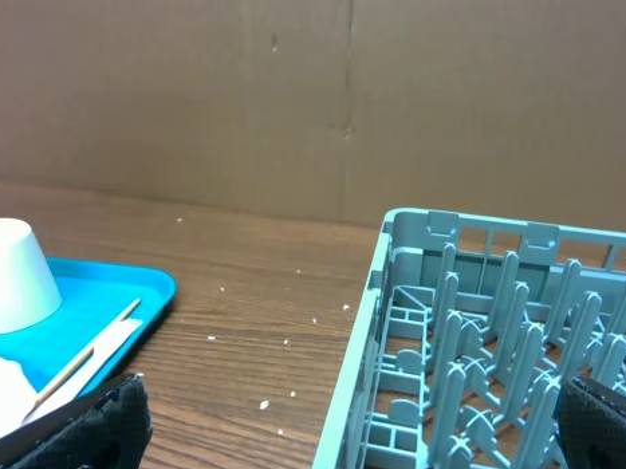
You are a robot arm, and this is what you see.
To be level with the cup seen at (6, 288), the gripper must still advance 24.7 centimeters.
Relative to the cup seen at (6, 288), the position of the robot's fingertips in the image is lower.
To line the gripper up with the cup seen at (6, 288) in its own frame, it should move 30.1 centimeters to the left and 12.2 centimeters down.
